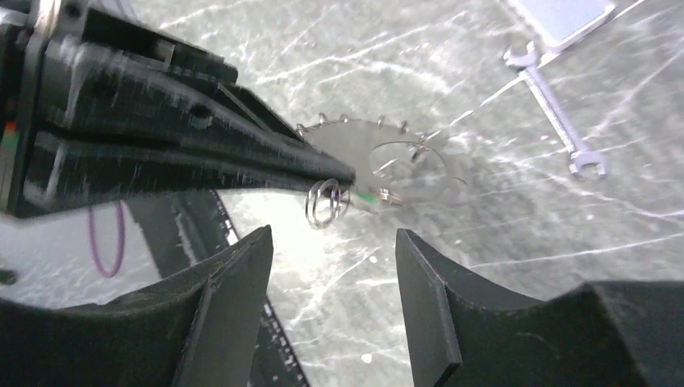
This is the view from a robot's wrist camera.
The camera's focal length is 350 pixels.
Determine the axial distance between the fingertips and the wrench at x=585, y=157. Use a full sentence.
In the pointing direction, the distance still to close between the jaws and the wrench at x=585, y=157 is 7 in.
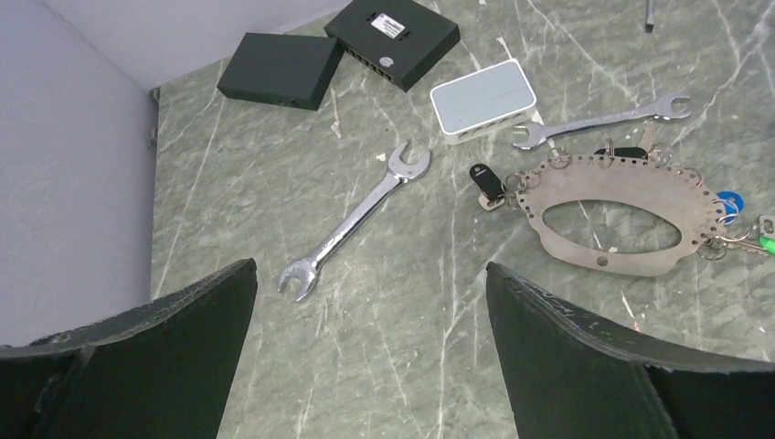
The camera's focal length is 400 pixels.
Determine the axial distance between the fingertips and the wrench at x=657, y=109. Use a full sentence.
In the pointing direction, the distance still to close between the jaws and the wrench at x=657, y=109 is 10 in.
